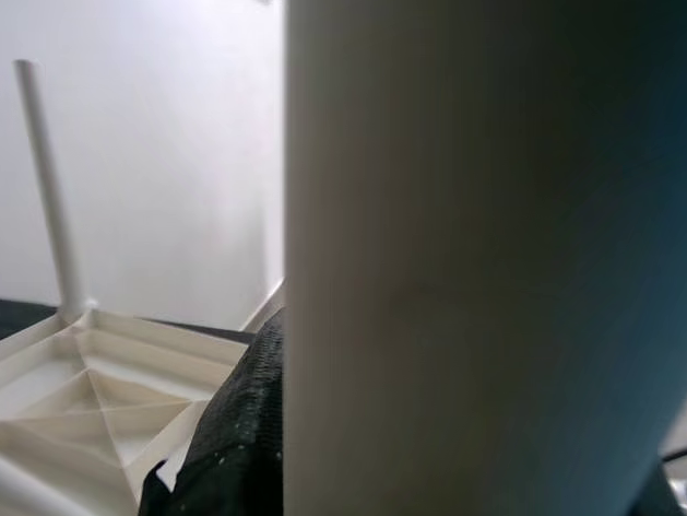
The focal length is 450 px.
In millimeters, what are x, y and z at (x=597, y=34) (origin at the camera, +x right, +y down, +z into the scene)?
(27, -23, 46)

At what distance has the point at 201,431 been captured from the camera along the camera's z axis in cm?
6.7

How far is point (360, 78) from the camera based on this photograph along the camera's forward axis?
5.2cm

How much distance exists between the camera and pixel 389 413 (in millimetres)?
62

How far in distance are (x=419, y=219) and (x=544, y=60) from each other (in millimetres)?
21

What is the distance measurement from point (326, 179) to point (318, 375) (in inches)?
1.09

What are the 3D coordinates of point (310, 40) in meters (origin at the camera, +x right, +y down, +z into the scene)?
(-0.005, -0.030, 0.062)

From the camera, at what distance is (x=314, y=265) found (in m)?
0.061

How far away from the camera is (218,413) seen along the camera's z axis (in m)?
0.068

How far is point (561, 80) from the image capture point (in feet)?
0.156

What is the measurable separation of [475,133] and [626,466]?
0.052 metres

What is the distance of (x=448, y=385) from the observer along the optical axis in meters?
0.058

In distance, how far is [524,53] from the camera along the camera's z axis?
0.155 feet

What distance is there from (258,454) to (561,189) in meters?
0.055

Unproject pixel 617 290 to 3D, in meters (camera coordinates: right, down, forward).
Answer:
(0.033, 0.004, 0.053)

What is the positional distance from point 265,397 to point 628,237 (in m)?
0.054

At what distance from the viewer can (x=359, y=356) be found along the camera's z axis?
60 millimetres

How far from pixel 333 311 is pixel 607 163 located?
3.7cm
